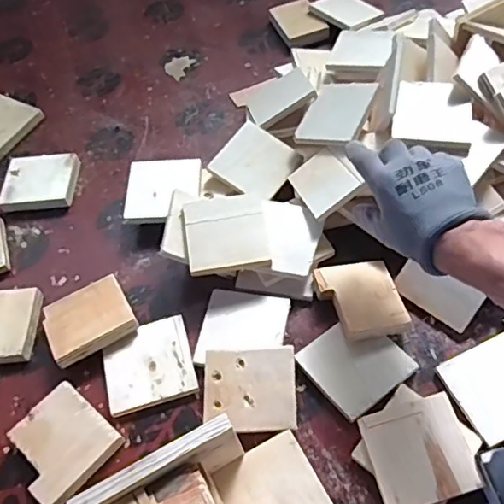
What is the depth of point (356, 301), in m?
0.614
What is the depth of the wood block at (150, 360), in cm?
60.4
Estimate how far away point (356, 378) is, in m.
0.586
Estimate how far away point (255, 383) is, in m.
0.566
